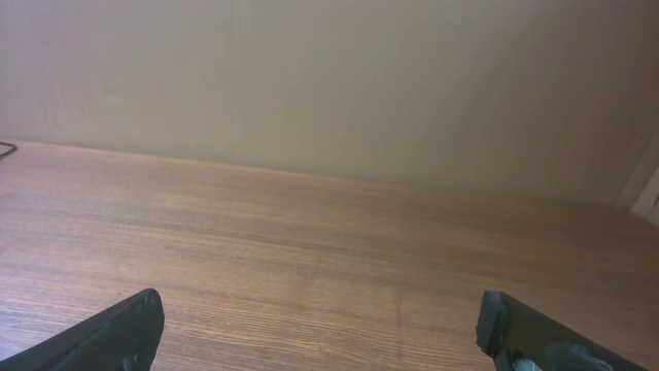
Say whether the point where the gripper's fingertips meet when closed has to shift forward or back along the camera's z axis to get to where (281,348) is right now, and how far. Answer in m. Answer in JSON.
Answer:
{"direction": "forward", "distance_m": 0.196}

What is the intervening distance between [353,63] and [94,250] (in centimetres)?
45.6

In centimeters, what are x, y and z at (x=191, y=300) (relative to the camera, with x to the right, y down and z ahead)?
(-13.4, 11.5, 33.0)

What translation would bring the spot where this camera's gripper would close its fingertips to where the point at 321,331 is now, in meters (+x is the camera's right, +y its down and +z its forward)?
(-0.004, 0.102, 0.216)

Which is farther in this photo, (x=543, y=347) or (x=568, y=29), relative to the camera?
(x=568, y=29)

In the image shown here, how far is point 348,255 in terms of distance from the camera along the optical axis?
1.378ft

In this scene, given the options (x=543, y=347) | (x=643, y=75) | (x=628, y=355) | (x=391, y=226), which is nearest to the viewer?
(x=543, y=347)

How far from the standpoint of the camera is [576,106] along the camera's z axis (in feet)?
1.818

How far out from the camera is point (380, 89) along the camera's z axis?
573 millimetres

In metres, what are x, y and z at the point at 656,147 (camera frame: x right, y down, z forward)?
(0.557, -0.062, 0.559)

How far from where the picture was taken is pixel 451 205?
0.565m

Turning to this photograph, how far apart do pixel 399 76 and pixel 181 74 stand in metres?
0.381

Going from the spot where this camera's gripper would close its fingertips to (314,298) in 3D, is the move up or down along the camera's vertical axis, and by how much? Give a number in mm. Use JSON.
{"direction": "down", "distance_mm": 83}

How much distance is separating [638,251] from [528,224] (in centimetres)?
14.7

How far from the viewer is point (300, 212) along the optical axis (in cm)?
50.2

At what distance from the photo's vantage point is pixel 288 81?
1.907 ft

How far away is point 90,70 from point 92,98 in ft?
0.168

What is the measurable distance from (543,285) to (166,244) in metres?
0.458

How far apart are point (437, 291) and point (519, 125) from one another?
367 mm

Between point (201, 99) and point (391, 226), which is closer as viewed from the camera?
point (391, 226)

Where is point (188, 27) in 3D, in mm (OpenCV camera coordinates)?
(-231, -264, 557)

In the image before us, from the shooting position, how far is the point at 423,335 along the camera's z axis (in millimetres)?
317

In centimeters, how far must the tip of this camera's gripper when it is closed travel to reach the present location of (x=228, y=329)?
24.7

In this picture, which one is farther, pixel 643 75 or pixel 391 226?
pixel 643 75

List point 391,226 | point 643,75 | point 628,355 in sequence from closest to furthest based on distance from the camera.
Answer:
point 628,355, point 391,226, point 643,75

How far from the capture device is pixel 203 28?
0.556 meters

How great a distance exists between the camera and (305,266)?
1.287 ft
